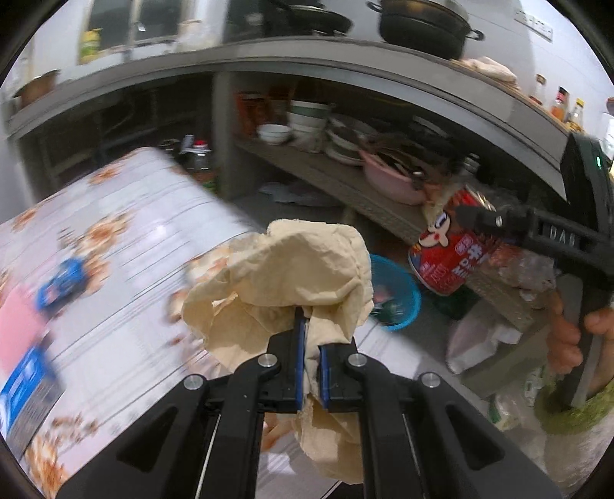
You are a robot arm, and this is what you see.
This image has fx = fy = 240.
Question: Point (444, 185) vs point (308, 218), which is nearer the lens? Reply in plain English.
Answer: Out of point (444, 185) and point (308, 218), closest to the camera is point (444, 185).

Question: Can you tell how far point (297, 295) is from the camera? Give it in cm. Reply in plain English.
Answer: Point (297, 295) lies at roughly 10.8 cm from the camera.

Question: Please report the distance between the lens and point (454, 118). Give it in cm. Reply in plain English.
Answer: In this image, the depth of point (454, 118) is roughly 33.5 cm.

Question: Point (444, 185) and point (454, 118): distance? Give it in cm. Reply in plain English.
Answer: The straight-line distance between point (444, 185) and point (454, 118) is 22.4 cm.

Question: Estimate the distance between the camera and point (353, 311). Give it in cm. Reply in plain English.
Answer: The depth of point (353, 311) is 10.3 cm.

Question: If I'm looking through this camera, how far away is point (283, 104)? Give it in cm. Reply in plain English.
Answer: The z-distance from the camera to point (283, 104) is 94.9 cm.

